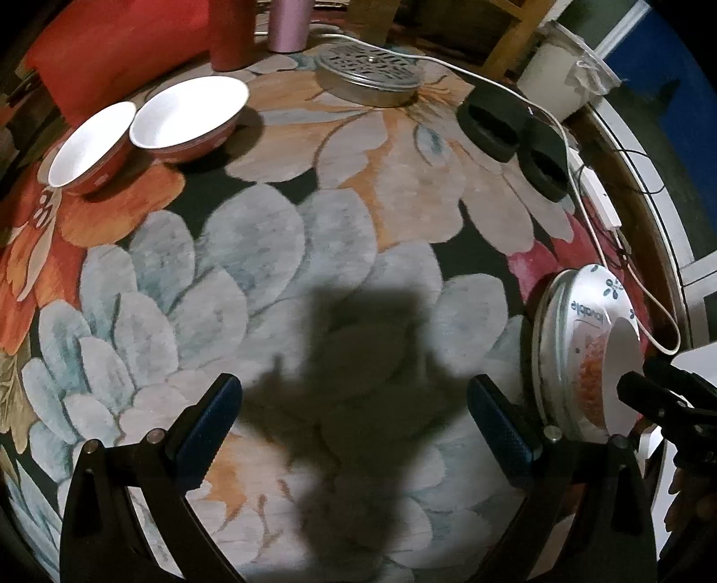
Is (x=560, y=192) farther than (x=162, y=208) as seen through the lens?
Yes

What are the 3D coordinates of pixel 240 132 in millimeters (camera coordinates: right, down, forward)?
(-114, -162, 217)

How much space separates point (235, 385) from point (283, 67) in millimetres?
388

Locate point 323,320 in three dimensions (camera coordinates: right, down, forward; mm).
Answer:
(-23, 15, 188)

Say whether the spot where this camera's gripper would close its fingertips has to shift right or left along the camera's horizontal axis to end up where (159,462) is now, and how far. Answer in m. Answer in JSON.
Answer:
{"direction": "left", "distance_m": 0.055}

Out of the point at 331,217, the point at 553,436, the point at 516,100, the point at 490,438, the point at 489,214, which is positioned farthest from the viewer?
the point at 516,100

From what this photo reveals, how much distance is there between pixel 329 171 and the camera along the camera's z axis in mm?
225

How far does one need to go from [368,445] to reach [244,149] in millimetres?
265

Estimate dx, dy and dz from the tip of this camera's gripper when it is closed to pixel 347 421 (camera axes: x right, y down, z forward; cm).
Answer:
(-0.7, 4.7, 4.1)

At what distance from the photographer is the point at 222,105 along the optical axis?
18.6 centimetres

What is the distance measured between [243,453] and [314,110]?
322mm

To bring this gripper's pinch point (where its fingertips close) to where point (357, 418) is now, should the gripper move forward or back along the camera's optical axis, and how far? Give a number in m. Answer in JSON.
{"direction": "forward", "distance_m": 0.043}

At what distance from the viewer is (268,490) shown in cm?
14.4

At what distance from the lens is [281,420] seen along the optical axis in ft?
0.53

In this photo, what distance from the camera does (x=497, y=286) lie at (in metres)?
0.23

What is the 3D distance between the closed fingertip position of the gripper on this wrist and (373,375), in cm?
5.8

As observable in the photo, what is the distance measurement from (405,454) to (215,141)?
0.28 m

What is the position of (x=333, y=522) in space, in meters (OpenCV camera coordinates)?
(-0.017, 0.156, 0.145)

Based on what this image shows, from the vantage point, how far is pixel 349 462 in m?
0.16

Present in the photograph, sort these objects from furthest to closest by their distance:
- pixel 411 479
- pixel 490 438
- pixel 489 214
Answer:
pixel 489 214 → pixel 411 479 → pixel 490 438

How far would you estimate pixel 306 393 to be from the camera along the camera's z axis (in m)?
0.17

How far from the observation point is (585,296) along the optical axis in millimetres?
220

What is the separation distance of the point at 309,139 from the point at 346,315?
174mm

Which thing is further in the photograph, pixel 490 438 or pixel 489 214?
pixel 489 214

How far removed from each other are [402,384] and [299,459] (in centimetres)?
8.9

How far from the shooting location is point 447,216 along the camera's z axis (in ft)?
0.80

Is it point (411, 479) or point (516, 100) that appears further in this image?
point (516, 100)
